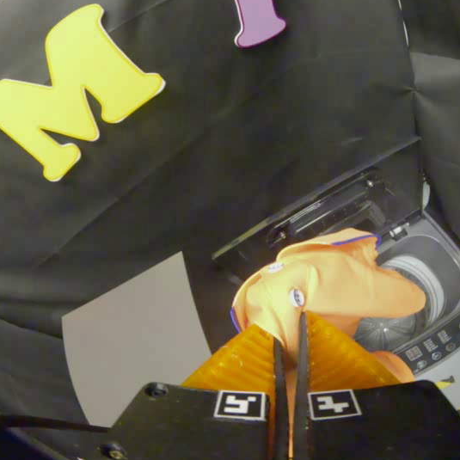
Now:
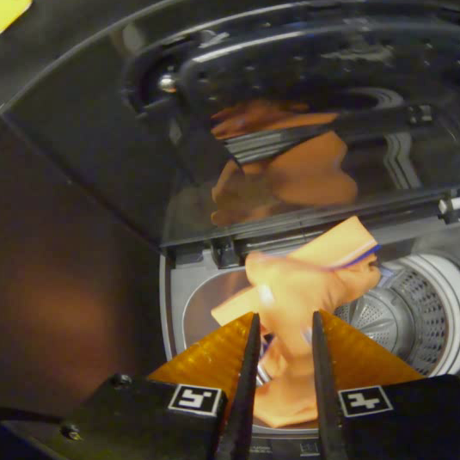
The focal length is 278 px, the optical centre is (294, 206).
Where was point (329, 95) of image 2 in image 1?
[333, 218]
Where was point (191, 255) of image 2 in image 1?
hidden
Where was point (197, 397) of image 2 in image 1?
on the gripper
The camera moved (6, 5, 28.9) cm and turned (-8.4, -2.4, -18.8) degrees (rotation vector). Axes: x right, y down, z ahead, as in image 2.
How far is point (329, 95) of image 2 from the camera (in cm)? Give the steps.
Match in image 1: (333, 218)
Lens distortion: too large to triangulate
Depth ≈ 13.8 cm
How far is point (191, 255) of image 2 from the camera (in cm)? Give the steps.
Match in image 1: hidden, so can't triangulate
Depth ≈ 27.1 cm
